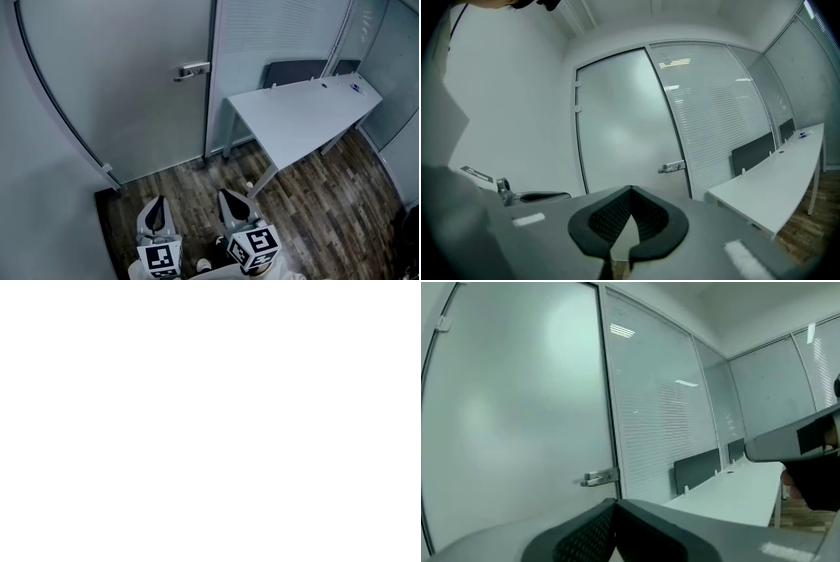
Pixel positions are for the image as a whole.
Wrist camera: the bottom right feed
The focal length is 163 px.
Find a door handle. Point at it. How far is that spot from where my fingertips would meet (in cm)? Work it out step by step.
Where the fingertips would meet: pixel (622, 496), depth ~ 11.0 cm
Door handle: pixel (599, 477), depth ~ 74.7 cm
Ahead = object depth - fingertip depth = 74.7 - 11.0 = 63.7 cm
Right of the fingertips ~ -6.5 cm
Down from the fingertips ~ 21.3 cm
Total distance = sqrt(ahead**2 + right**2 + down**2) = sqrt(63.7**2 + (-6.5)**2 + 21.3**2) = 67.5 cm
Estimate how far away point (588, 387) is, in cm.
83.2
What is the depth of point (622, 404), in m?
0.933
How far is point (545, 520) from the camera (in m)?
0.587
